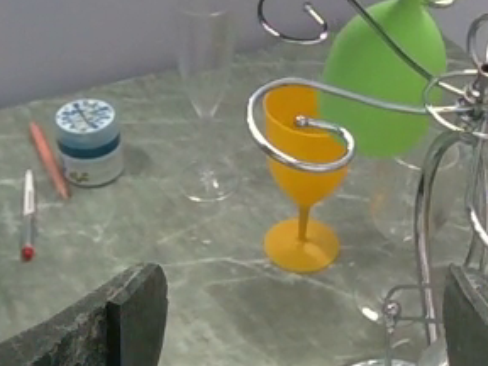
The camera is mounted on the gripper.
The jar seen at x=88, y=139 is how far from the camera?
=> About 74.0 centimeters.
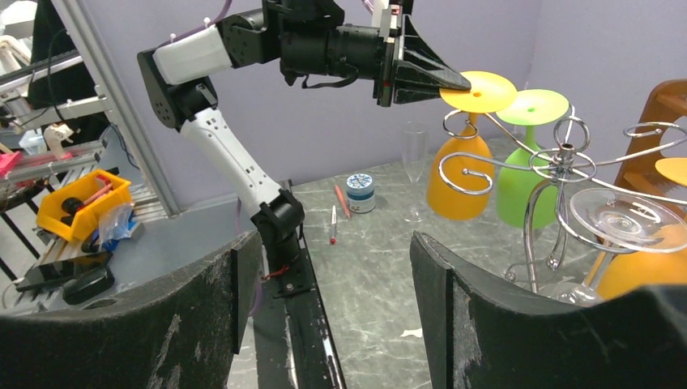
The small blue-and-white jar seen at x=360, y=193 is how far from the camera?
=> About 78.8 centimeters.
